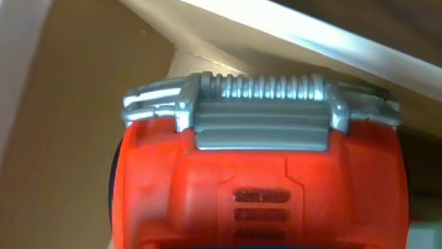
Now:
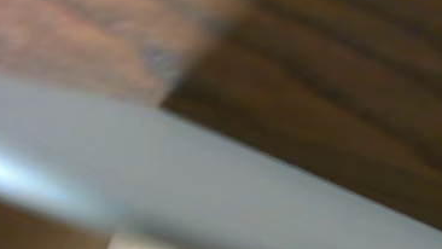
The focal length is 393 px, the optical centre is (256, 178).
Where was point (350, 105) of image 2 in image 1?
[405, 27]
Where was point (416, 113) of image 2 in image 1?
out of view
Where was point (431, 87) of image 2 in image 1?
out of view
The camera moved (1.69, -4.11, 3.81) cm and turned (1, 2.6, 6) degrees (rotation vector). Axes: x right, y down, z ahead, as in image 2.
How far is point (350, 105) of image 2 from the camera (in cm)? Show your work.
Same point in image 1: (405, 27)
Lens distortion: small
Corrected for the turn = (405, 27) rotated by (-1, -2.6, -6) degrees = (368, 24)
Disparity in y = 24 − 105 = -81 px
Pixels from centre = 24 − 178 = -154 px
Depth = (focal length × move down − pixels from centre × move ahead) / disparity = (393 × (-4.11) − (-154) × 3.81) / (-81) = (-1615.23 − (-586.74)) / (-81) = -1028.49 / (-81) = 12.7 cm
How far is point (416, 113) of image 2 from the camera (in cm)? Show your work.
Same point in image 1: out of view, so can't triangulate
Estimated depth ≈ 12.4 cm
